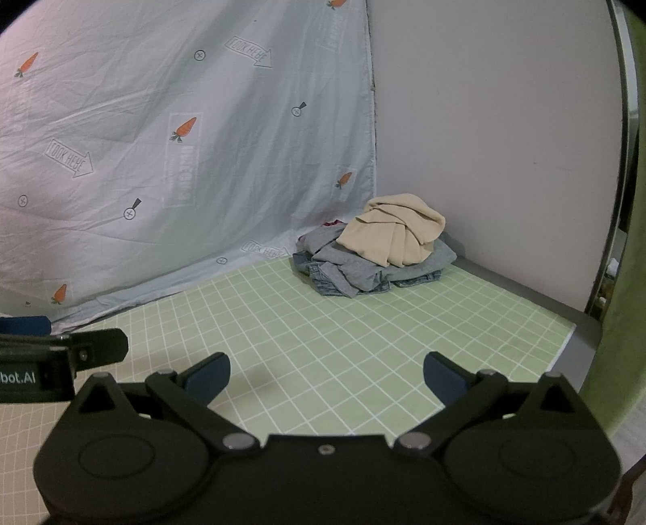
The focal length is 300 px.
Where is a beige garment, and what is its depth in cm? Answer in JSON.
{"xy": [394, 234], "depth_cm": 62.5}
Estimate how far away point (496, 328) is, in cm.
47.6
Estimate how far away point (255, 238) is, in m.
0.79
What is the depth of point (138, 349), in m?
0.49
